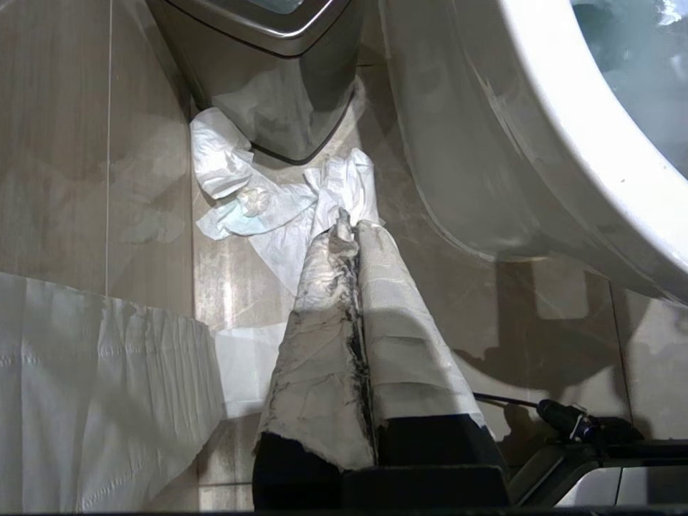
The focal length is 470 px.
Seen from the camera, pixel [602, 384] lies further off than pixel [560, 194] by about 38.8cm.
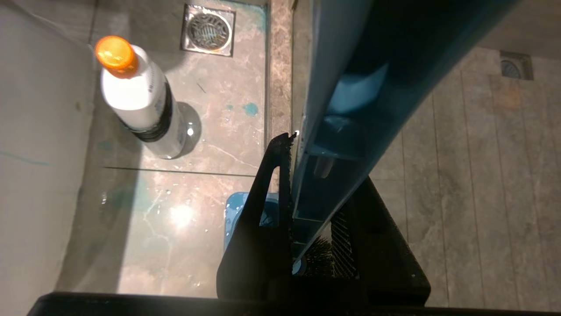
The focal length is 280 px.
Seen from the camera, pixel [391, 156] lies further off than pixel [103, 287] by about 17.1cm.
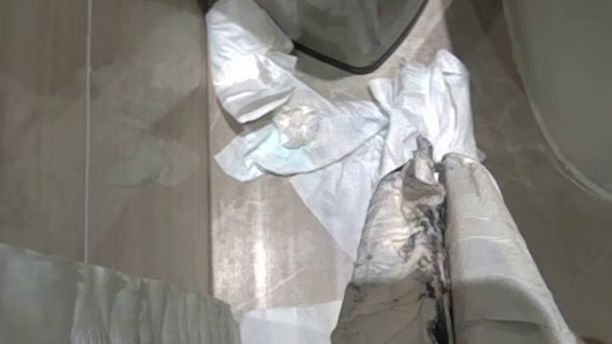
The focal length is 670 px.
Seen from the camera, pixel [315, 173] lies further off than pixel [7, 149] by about 35.3cm.
